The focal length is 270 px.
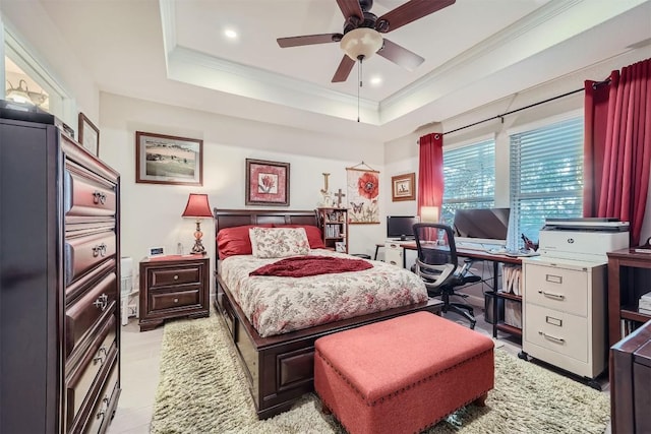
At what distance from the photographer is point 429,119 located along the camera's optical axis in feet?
12.8

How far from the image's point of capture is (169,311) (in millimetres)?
2893

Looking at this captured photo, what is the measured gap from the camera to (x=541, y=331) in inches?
84.9

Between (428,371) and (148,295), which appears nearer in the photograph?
(428,371)

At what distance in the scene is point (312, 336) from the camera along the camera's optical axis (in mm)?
1717

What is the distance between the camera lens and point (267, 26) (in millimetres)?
2488

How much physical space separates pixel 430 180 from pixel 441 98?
47.9 inches

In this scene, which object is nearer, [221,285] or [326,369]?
[326,369]

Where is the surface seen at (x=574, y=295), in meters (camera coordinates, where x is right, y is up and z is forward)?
(1.82, -0.57, 1.99)

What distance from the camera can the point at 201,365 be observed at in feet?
6.90

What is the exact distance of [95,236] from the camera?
3.78 feet

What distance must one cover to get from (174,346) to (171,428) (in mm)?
1041

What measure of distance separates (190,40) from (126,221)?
2.12 metres

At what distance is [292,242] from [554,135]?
3115 millimetres

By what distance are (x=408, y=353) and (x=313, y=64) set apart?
301 cm

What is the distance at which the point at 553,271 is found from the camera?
2.11 meters

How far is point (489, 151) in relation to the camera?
354 cm

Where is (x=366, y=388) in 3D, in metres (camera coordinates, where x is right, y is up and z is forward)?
(0.18, -0.76, 1.20)

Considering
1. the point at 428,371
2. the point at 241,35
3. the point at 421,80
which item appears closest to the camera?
the point at 428,371

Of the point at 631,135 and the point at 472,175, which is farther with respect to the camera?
the point at 472,175

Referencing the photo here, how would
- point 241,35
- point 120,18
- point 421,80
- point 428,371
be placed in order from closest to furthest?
point 428,371, point 120,18, point 241,35, point 421,80

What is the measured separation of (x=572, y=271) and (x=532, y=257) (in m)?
0.41

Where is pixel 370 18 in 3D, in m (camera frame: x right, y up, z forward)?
(0.33, 1.44, 1.97)
